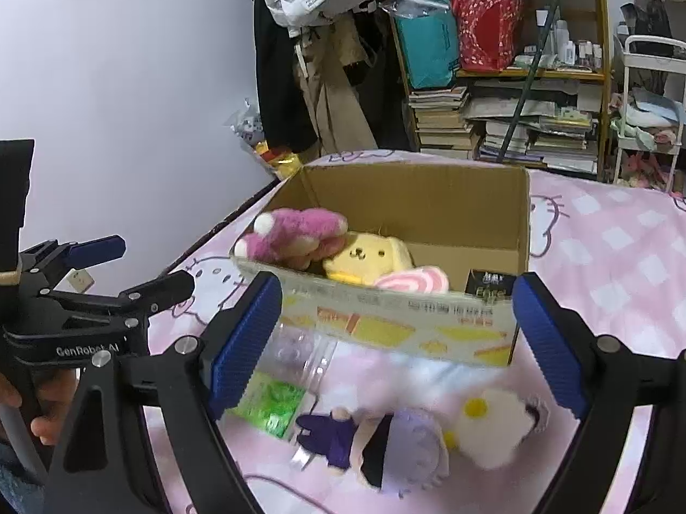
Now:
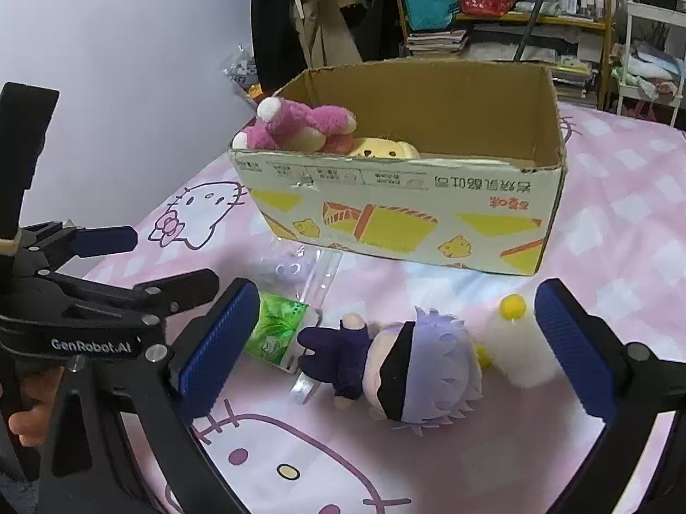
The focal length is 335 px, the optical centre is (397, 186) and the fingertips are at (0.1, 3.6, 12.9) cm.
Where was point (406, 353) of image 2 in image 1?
[384, 440]
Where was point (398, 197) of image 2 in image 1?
[380, 311]
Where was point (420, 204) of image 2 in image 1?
[399, 318]
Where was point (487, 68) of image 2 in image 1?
[470, 172]
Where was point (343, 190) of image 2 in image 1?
[332, 301]
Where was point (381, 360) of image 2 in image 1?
[364, 445]
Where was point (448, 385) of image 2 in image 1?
[419, 466]
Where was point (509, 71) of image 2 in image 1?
[490, 174]
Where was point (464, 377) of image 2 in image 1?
[433, 460]
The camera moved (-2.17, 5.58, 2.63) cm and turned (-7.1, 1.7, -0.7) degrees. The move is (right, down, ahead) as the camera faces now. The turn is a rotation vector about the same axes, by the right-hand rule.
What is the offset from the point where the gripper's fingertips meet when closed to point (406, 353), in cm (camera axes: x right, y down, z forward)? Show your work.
Same point in image 1: (384, 440)
Lens distortion: too large to triangulate
Depth by eye ≈ 17.0 cm
Right of the camera ≈ 0.5 cm
Down from the camera ≈ 9.3 cm
Offset = (right, down, depth) - fingertips = (0.5, 9.3, 17.0) - (0.1, 3.6, 12.9) = (0.4, 5.7, 4.1) cm
Between the fingers? no
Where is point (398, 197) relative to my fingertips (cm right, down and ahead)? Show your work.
Same point in image 1: (380, 311)
Lens distortion: too large to triangulate
Depth by eye ≈ 21.6 cm
Right of the camera = (x - centre x) · depth / focal length = (398 - 397) · 21.6 / 335 = 0.1 cm
Down from the camera = (y - centre y) · depth / focal length = (197 - 186) · 21.6 / 335 = 0.7 cm
Offset = (right, down, depth) - fingertips = (0.1, 0.7, 21.6) - (0.1, 3.6, 12.9) = (0.0, -2.9, 8.7) cm
Between the fingers? no
